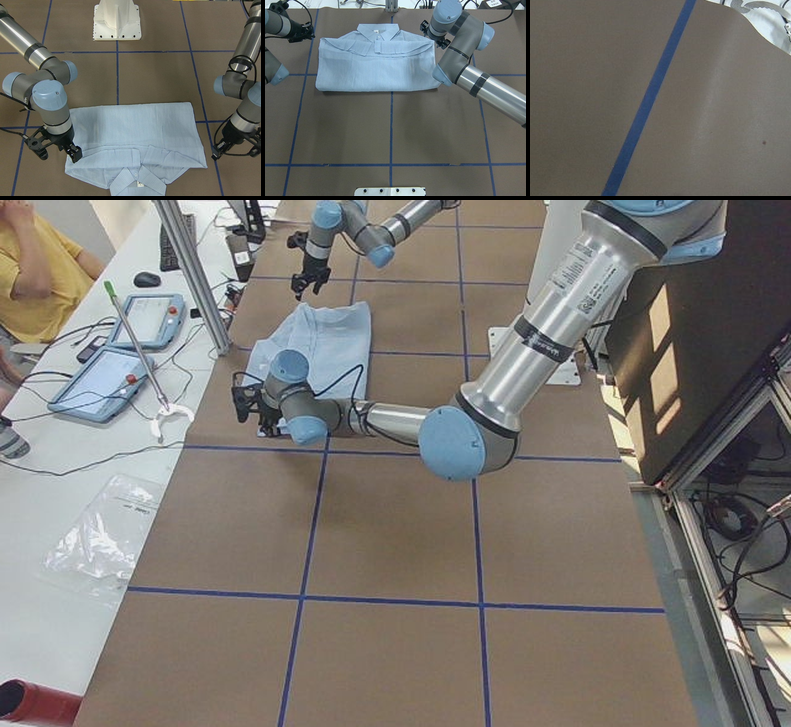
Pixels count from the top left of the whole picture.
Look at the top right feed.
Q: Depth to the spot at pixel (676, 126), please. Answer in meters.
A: 0.240 meters.
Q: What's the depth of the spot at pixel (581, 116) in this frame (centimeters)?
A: 21.3 centimeters.
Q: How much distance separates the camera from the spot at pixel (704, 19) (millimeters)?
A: 292 millimeters.
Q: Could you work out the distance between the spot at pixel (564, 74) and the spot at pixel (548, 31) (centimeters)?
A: 3.9 centimeters.
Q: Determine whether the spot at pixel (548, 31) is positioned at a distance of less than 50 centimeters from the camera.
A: Yes.
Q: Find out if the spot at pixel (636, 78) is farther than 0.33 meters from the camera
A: No.
